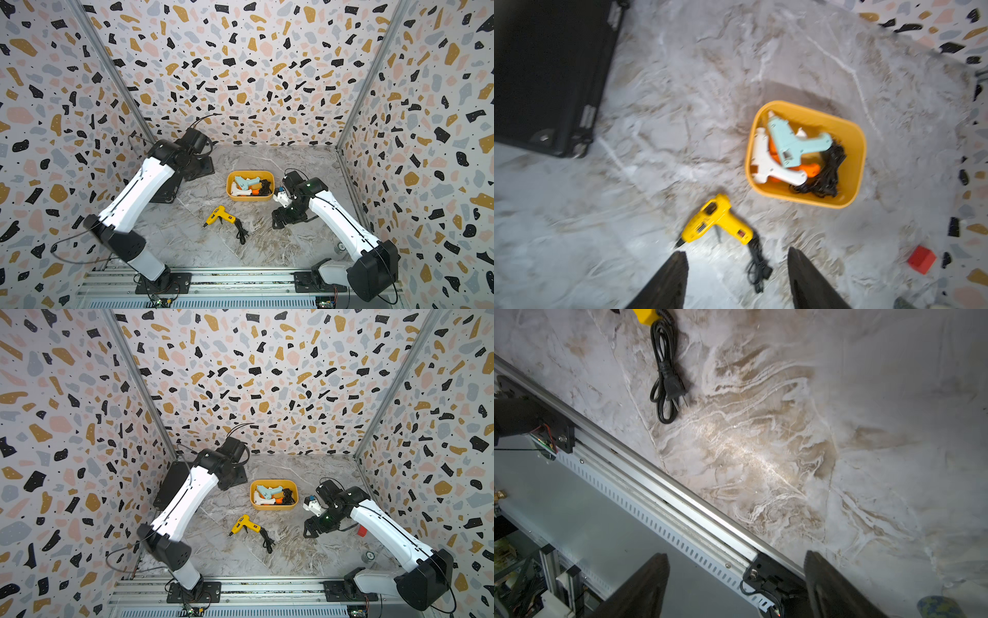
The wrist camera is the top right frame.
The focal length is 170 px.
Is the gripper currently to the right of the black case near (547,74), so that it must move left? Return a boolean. true
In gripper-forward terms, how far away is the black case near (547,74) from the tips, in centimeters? 20.8
